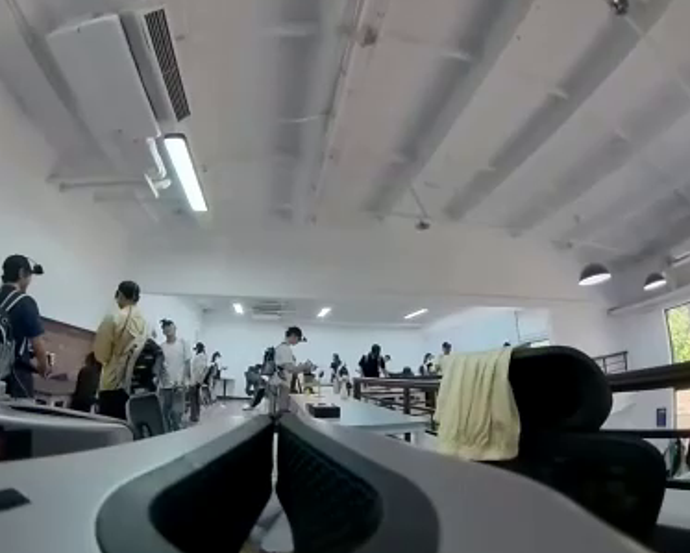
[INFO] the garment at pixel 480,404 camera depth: 0.41 meters
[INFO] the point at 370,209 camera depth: 4.58 meters
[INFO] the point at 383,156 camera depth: 3.54 meters
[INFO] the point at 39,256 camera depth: 1.92 meters
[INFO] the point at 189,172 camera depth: 2.42 meters
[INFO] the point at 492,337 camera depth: 5.98 meters
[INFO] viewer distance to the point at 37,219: 1.86 meters
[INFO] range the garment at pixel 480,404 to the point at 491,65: 3.05 meters
